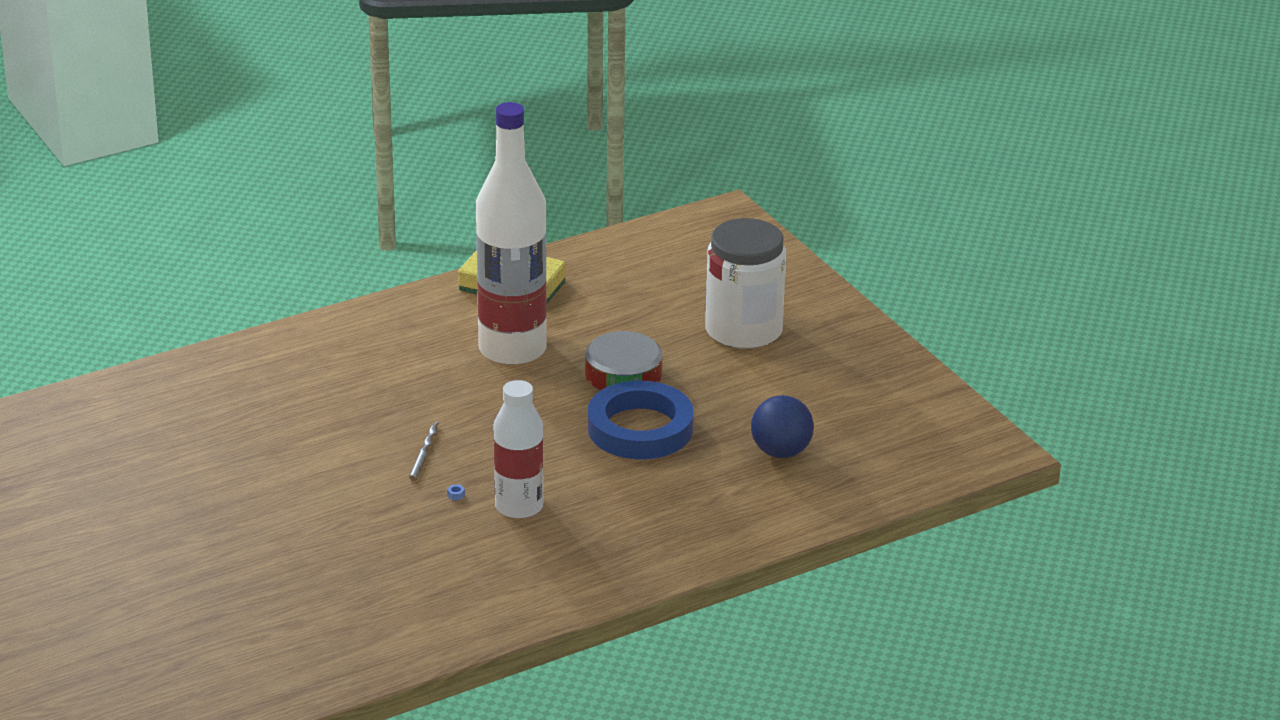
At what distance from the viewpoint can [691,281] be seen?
11.331 ft

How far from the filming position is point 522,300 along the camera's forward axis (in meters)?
3.261

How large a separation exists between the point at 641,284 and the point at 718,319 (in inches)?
6.19

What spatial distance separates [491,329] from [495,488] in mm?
275

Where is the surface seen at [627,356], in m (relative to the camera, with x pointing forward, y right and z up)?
(3.257, -0.014, 0.004)

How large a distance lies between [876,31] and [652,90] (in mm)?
490

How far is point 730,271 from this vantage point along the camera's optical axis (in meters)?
3.278

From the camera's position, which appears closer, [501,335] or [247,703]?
[247,703]

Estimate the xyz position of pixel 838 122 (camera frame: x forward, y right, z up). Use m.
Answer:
(5.344, 0.356, 0.426)

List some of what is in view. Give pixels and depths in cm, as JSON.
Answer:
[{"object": "ball", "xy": [782, 426], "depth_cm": 311.9}, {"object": "jar", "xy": [745, 283], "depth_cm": 328.1}]

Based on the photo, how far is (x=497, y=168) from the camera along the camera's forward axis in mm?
3198

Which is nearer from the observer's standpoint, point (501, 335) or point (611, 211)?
point (501, 335)

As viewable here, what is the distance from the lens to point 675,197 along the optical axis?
5116 millimetres

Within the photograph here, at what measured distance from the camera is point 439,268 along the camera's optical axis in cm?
491.4

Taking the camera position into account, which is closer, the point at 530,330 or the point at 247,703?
the point at 247,703

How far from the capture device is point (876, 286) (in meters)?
4.886

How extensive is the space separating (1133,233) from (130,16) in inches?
68.71

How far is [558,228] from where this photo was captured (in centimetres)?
502.5
